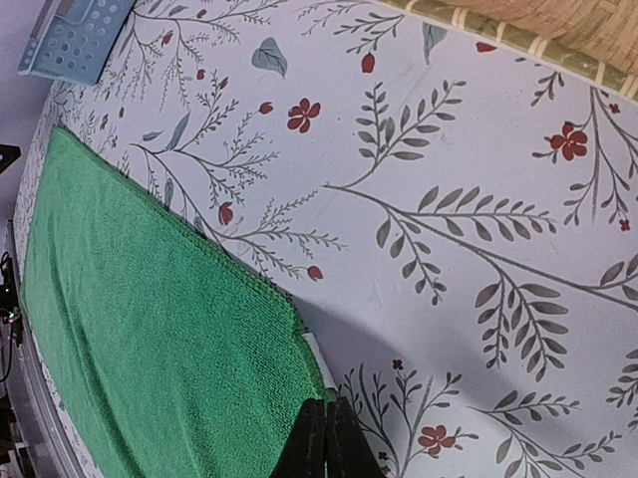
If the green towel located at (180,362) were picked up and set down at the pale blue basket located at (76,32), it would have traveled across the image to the left.
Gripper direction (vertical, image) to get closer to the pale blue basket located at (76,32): up.
